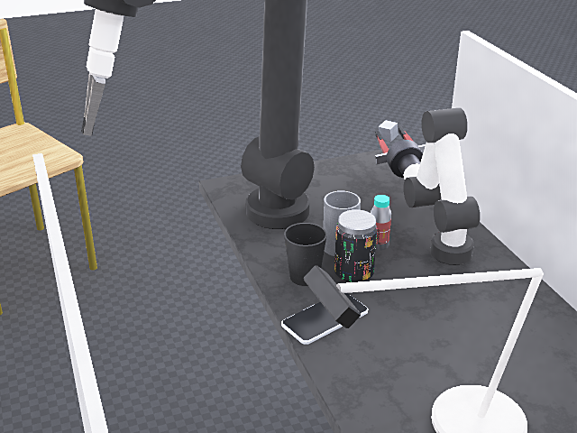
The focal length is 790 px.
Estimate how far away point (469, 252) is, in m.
1.572
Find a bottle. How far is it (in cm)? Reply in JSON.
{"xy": [382, 221], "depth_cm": 158.7}
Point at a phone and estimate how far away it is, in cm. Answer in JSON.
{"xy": [315, 321], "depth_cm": 141.6}
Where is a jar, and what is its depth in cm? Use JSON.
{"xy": [355, 245], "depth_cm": 147.7}
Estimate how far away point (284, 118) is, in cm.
159.1
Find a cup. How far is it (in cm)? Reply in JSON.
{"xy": [304, 253], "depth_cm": 146.8}
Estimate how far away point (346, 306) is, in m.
0.913
